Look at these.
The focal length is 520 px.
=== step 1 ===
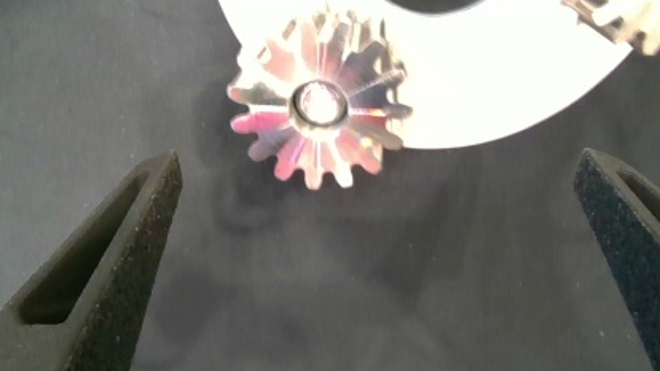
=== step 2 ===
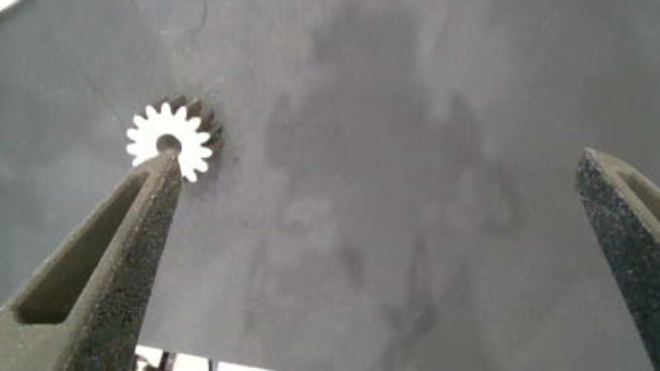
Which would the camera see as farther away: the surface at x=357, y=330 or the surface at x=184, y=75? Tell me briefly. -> The surface at x=357, y=330, I'd say.
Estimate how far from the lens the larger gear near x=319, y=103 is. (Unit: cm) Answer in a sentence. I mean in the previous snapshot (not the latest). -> That's 14.0 cm.
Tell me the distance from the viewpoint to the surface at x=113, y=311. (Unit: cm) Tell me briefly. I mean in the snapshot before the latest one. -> About 8.7 cm from the camera.
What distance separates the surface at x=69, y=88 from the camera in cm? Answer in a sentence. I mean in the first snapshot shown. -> I'd estimate 18.7 cm.
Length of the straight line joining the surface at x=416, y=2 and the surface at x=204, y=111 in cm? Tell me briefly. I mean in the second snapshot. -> Around 14.5 cm, point to point.
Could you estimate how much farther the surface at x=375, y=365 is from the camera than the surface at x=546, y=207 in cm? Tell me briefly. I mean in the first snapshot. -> Around 5.0 cm deeper.
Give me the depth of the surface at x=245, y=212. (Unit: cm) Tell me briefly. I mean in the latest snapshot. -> About 34.8 cm.
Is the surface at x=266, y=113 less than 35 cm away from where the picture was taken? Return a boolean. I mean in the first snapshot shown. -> true
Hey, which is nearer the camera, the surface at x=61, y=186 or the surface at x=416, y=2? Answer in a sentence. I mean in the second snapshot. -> The surface at x=416, y=2 is closer.
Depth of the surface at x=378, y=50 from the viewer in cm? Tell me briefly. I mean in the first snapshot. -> Somewhere near 12.9 cm.
